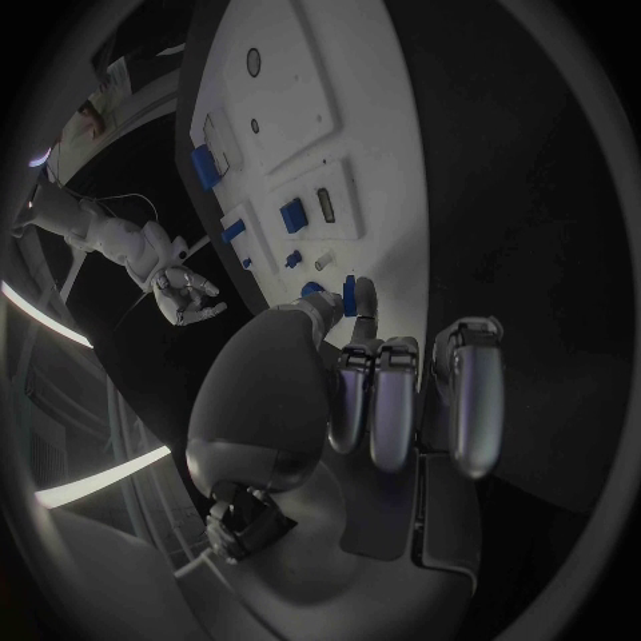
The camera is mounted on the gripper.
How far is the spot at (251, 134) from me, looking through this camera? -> roughly 142mm
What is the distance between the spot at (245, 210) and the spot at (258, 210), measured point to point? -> roughly 23mm
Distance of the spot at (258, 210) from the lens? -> roughly 239mm
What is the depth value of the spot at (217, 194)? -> roughly 312mm
